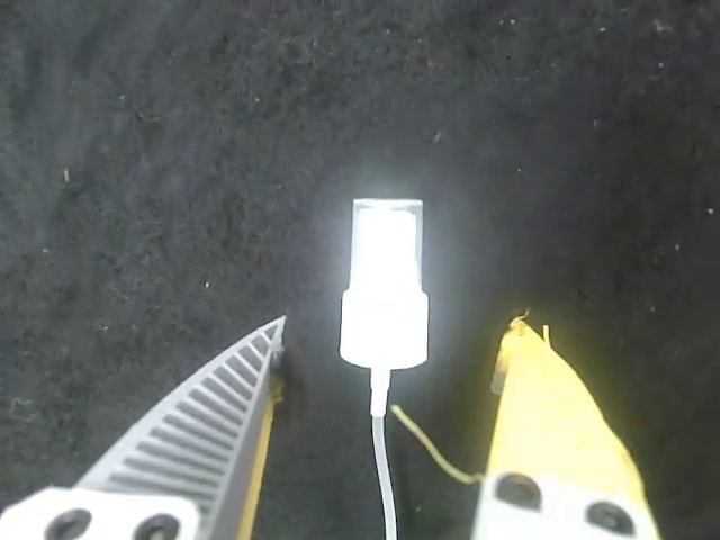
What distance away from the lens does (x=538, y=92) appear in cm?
12.9

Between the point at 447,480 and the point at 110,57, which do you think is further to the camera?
the point at 447,480

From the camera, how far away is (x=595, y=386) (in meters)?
0.15

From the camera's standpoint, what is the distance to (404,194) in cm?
13.5

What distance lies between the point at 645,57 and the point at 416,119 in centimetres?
5.8

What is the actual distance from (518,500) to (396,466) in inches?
3.19

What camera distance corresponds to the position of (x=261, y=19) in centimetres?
12.6

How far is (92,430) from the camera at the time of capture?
150 millimetres

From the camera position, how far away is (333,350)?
145mm

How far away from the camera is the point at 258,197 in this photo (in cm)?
13.5

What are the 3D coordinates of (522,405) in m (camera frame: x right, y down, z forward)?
(0.034, 0.028, 0.099)

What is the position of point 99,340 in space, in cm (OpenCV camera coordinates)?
(-6.9, 2.2, 14.4)

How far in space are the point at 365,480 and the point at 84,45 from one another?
0.463 ft

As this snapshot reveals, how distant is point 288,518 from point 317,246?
0.279 ft

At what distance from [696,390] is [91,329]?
0.17 m

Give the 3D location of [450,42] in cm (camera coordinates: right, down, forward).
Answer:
(2.6, -5.4, 12.7)

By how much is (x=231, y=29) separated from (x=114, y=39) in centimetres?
2.9

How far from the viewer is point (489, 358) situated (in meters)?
0.14

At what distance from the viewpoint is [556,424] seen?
93mm
